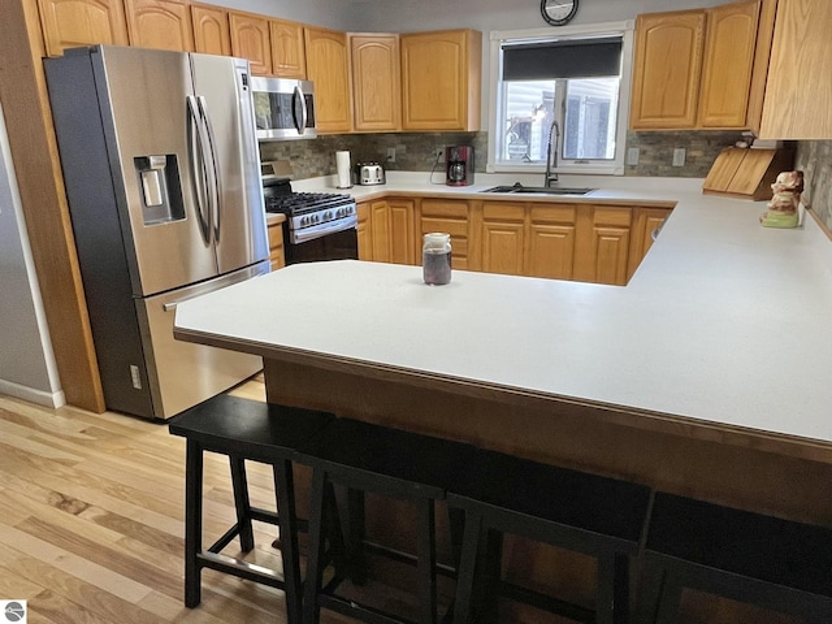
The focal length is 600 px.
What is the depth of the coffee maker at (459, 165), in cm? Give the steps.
Opposite edges: (459, 145), (459, 186)
Physical span ≈ 33.2 cm
Apparent span = 186 - 145 = 41 px
Depth = focal length × physical span / apparent span = 600 × 33.2 / 41 = 485.9 cm
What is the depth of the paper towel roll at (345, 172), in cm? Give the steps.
Opposite edges: (342, 150), (345, 189)
Physical span ≈ 31.7 cm
Apparent span = √((345 - 342)² + (189 - 150)²) = 39 px
Depth = focal length × physical span / apparent span = 600 × 31.7 / 39 = 487.7 cm
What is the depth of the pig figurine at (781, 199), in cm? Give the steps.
Opposite edges: (782, 171), (782, 228)
Physical span ≈ 27.1 cm
Apparent span = 228 - 171 = 57 px
Depth = focal length × physical span / apparent span = 600 × 27.1 / 57 = 285.3 cm
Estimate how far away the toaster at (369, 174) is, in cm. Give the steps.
Opposite edges: (354, 174), (385, 174)
Physical span ≈ 26.4 cm
Apparent span = 385 - 354 = 31 px
Depth = focal length × physical span / apparent span = 600 × 26.4 / 31 = 511.0 cm
